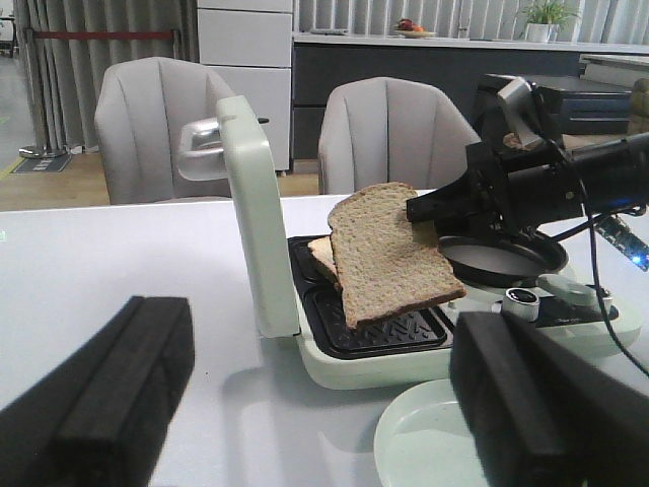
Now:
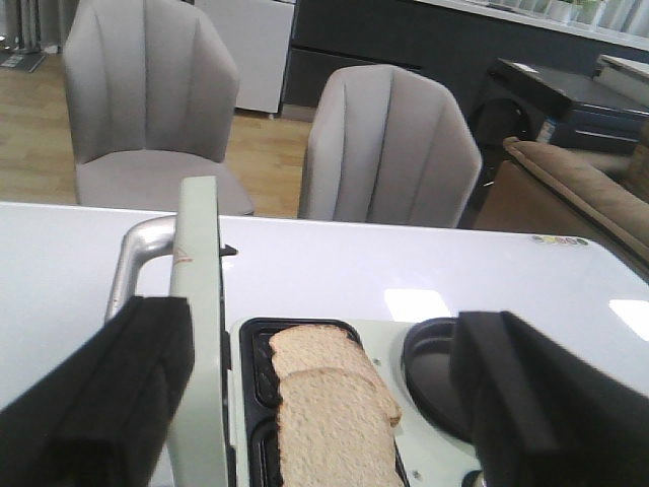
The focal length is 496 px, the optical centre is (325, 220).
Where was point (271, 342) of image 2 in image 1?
[310, 245]
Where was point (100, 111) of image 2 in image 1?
[132, 165]
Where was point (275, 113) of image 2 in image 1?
[287, 170]
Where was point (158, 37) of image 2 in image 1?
[174, 94]
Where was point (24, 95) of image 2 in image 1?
[57, 190]
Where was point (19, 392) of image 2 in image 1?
[105, 312]
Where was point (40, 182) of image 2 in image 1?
hidden
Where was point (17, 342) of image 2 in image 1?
[97, 285]
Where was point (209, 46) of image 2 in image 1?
[219, 94]
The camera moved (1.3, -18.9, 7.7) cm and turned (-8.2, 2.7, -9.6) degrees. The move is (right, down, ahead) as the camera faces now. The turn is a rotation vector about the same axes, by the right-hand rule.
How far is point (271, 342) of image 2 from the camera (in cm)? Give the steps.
Same point in image 1: (310, 245)
Lens distortion: small
With the camera's turn undone = (310, 245) rotated by (8.2, -2.7, 9.6) degrees = (289, 169)
Disparity in y = 169 − 342 = -173 px
Pixels from centre = 169 − 220 = -51 px
Depth = (focal length × move down − pixels from centre × move ahead) ÷ disparity = (496 × (-18.9) − (-51) × 7.7) ÷ (-173) = (-9374.4 − (-392.7)) ÷ (-173) = -8981.7 ÷ (-173) = 51.9 cm
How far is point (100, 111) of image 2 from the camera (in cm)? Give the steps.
Same point in image 1: (132, 165)
Lens distortion: small
With the camera's turn undone = (132, 165) rotated by (8.2, -2.7, 9.6) degrees = (117, 54)
Disparity in y = 54 − 111 = -57 px
Pixels from centre = 54 − 220 = -166 px
Depth = (focal length × move down − pixels from centre × move ahead) ÷ disparity = (496 × (-18.9) − (-166) × 7.7) ÷ (-57) = (-9374.4 − (-1278.2)) ÷ (-57) = -8096.2 ÷ (-57) = 142.0 cm
